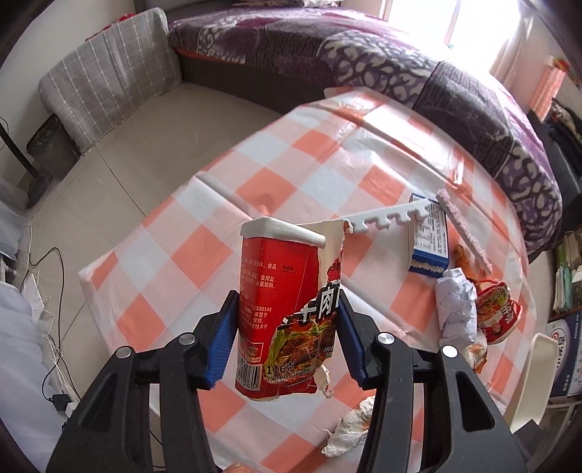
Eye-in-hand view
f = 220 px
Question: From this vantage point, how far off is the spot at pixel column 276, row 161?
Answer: 292 millimeters

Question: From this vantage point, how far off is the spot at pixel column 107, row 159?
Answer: 667 millimeters

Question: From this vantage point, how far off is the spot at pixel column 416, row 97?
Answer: 377 millimeters

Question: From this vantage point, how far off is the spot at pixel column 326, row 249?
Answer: 101 millimeters

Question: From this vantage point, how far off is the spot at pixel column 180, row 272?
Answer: 225 millimeters

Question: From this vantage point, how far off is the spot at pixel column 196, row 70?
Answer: 777 millimeters

